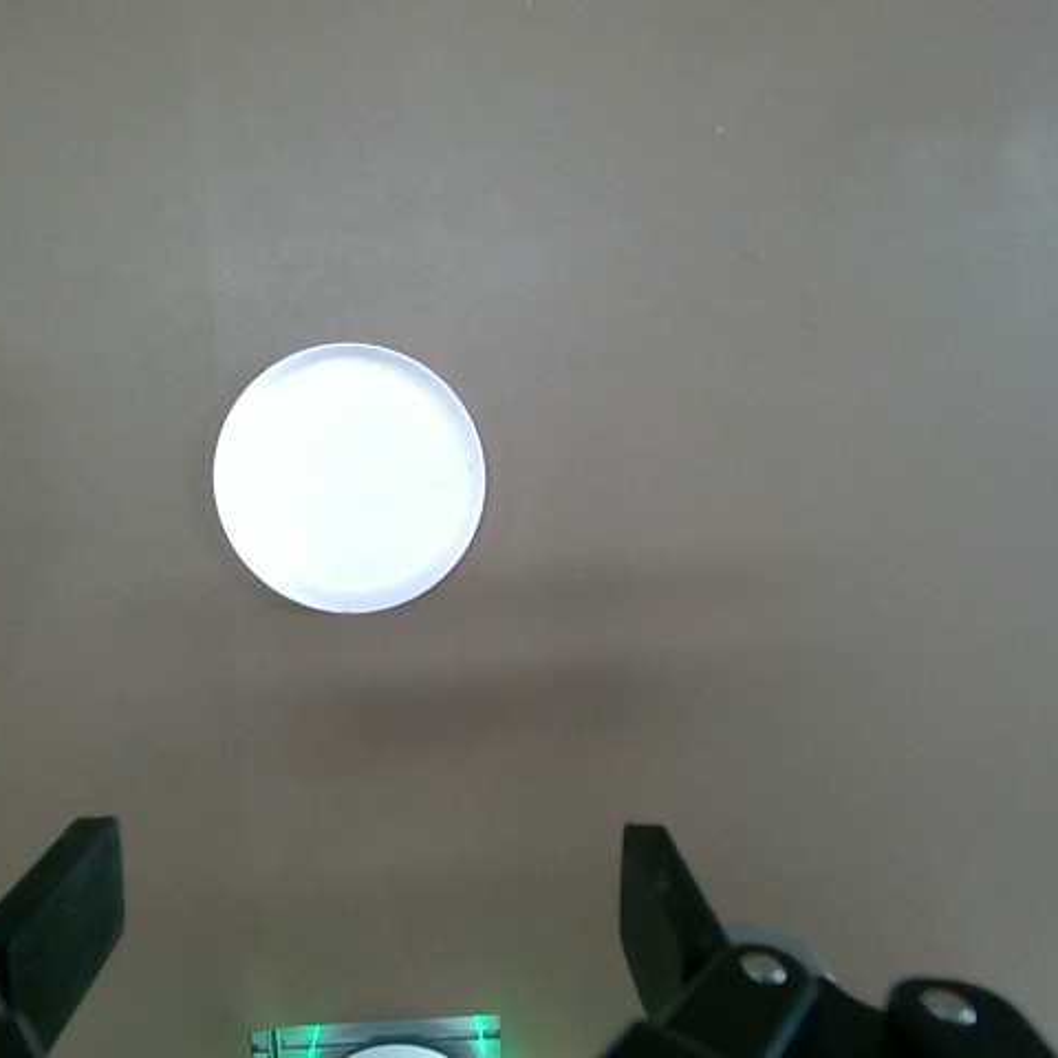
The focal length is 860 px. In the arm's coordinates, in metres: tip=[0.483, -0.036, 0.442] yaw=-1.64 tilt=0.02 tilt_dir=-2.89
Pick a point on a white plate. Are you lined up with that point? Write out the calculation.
White plate: at (349, 457)
Going straight down, the gripper lands at: (410, 534)
Offset right in the picture ≈ -0.042 m
Offset up in the picture ≈ 0.055 m
Picture right, in the arm's axes = (cos(yaw), sin(yaw)) = (cos(-1.64), sin(-1.64)) = (-0.069, -0.998)
Picture up, in the arm's axes = (-sin(yaw), cos(yaw)) = (0.998, -0.069)
Move = offset right × picture right + offset up × picture up = -0.042 × (-0.069, -0.998) + 0.055 × (0.998, -0.069) = (0.058, 0.038) m
Target = tip + move = (0.483, -0.036) + (0.058, 0.038) = (0.541, 0.002) m
Length of the move = √(0.058² + 0.038²) = 0.069 m
Lined up (within 0.02 m)? 0.069 ≥ 0.02, so no
